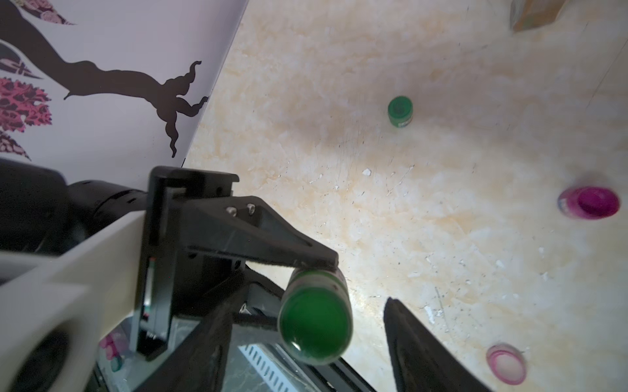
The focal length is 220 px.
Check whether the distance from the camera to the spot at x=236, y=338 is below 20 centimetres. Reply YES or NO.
YES
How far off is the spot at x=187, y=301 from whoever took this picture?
I'd estimate 12 centimetres.
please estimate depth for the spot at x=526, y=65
That's 28 centimetres.
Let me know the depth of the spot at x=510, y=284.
About 27 centimetres.
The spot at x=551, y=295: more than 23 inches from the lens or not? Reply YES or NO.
NO
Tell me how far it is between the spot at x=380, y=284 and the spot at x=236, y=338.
It's about 27 centimetres.
